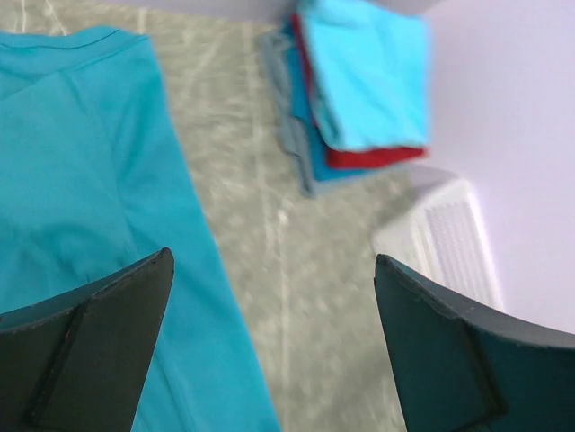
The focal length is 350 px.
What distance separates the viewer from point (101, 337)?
0.09 meters

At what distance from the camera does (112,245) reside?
1.028ft

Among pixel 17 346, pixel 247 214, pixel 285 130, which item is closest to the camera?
pixel 17 346

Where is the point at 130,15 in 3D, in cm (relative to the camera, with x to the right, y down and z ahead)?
(-16.5, -21.4, 36.9)

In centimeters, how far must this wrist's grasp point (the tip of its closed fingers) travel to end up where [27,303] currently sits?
24.0

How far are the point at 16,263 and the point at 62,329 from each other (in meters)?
0.26

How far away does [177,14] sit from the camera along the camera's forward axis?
407 mm

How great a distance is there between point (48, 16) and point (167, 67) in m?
0.11

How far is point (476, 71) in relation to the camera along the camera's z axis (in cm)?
62.0

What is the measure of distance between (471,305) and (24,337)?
0.329ft

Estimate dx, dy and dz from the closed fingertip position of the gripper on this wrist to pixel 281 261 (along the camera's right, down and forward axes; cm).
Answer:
(0.0, 3.9, 31.5)

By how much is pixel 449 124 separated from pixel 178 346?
61.9cm

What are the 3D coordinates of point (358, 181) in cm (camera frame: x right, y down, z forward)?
(12.5, -6.3, 60.6)

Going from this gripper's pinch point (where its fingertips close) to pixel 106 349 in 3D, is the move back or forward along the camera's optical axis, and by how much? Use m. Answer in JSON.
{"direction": "back", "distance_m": 0.054}

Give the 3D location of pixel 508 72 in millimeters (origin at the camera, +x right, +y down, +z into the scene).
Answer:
(377, -246, 588)

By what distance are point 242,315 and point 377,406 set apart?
1.036ft

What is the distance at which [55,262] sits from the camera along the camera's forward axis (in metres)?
0.29

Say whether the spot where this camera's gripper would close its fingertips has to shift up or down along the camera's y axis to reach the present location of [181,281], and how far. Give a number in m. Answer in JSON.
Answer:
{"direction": "down", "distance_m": 0.047}

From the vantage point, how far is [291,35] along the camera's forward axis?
46.5 centimetres

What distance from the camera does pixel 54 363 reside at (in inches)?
2.92

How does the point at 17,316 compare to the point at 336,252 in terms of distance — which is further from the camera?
the point at 336,252

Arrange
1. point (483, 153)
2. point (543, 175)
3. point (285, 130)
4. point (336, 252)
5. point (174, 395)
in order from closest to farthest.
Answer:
point (174, 395) < point (285, 130) < point (336, 252) < point (543, 175) < point (483, 153)

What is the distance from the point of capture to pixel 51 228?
0.28m

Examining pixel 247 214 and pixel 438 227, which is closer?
pixel 247 214

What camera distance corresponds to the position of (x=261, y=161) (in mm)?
464

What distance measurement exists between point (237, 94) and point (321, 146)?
129mm

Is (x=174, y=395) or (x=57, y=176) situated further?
(x=174, y=395)
